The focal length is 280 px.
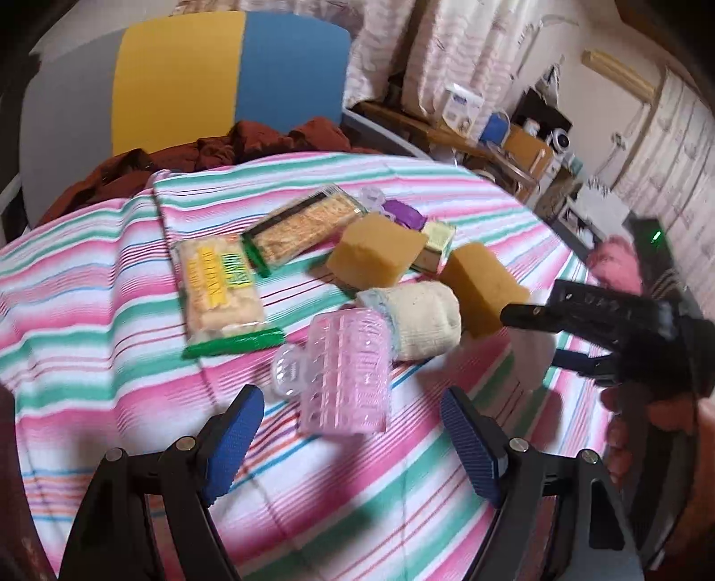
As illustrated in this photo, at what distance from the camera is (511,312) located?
0.17 meters

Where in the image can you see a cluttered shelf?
(492, 130)

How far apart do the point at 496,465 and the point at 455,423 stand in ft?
0.11

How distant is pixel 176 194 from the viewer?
0.23 metres

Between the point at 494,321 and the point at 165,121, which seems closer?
the point at 494,321

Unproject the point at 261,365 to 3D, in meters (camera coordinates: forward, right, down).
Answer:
(0.156, -0.053, 0.032)

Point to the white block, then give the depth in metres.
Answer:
(534, 347), 0.164 metres

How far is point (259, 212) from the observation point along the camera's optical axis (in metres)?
0.25

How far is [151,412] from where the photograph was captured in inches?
4.55

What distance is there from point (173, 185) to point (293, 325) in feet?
0.74

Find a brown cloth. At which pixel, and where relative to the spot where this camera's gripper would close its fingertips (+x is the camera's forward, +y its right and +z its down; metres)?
(201, 157), offset (0.363, -0.346, -0.393)

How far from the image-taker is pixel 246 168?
296 millimetres

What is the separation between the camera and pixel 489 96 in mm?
1054

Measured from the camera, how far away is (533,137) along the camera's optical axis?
4.585 feet

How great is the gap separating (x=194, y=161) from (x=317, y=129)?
352 mm

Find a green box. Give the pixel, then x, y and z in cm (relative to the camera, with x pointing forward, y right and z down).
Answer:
(436, 246), at (24.6, 8.0, -6.2)

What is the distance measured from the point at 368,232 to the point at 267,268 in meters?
0.08

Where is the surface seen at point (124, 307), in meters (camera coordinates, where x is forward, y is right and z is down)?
(0.148, -0.163, -0.003)

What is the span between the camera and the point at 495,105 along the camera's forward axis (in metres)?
1.14

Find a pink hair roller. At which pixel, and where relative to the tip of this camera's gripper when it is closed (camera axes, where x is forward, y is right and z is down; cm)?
[344, 367], offset (0.5, -0.3, -0.7)

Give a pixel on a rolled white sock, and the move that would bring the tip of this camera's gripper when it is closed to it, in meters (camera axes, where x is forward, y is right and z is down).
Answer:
[425,320], offset (0.038, 0.046, -0.030)

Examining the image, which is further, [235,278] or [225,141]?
[225,141]

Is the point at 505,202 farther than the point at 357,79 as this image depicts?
No
